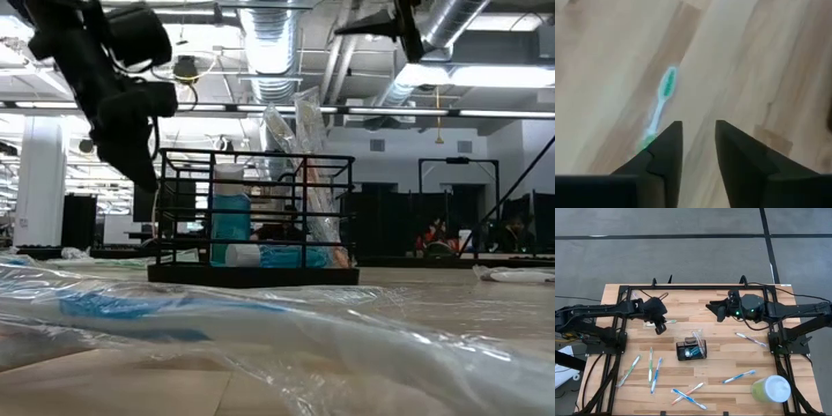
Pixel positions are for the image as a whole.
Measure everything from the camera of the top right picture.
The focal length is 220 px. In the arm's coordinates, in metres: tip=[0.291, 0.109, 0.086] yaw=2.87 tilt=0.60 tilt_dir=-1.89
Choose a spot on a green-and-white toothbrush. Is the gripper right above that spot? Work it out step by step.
Green-and-white toothbrush: pixel (660, 105)
Going straight down, the gripper lands at: (688, 136)
Error right in the image ≈ -0.027 m
Error up in the image ≈ 0.029 m
Image right, in the arm's axes = (cos(yaw), sin(yaw)) = (cos(2.87), sin(2.87)) = (-0.963, 0.268)
Image up, in the arm's axes = (-sin(yaw), cos(yaw)) = (-0.268, -0.963)
Move = error right * image right + error up * image up = -0.027 * (-0.963, 0.268) + 0.029 * (-0.268, -0.963) = (0.018, -0.035) m
Goal = tip + move = (0.291, 0.109) + (0.018, -0.035) = (0.309, 0.074) m
Distance to move = sqrt(0.018^2 + (-0.035)^2) = 0.039 m
Lined up (within 0.02 m)? 0.039 >= 0.02, so no
